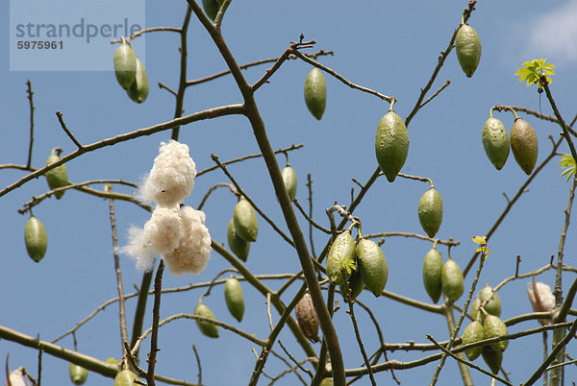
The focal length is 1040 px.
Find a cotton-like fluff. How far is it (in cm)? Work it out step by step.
Location: (190, 245)
Edge pixels: (184, 273), (199, 210)
Size in pixels = √((199 − 184)² + (273 − 210)²) = 65 px
Real size ≈ 11.6 cm
Depth = focal length × real size / size in pixels = 1040 × 11.6 / 65 = 185.6 cm
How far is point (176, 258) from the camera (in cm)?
186.9
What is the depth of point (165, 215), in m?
1.84
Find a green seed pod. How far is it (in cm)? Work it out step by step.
Location: (391, 144)
Edge pixels: (390, 181), (392, 110)
Size in pixels = √((392 − 390)² + (181 − 110)²) = 71 px
Real size ≈ 14.0 cm
Depth = focal length × real size / size in pixels = 1040 × 14.0 / 71 = 205.1 cm
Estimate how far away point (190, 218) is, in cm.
186.4
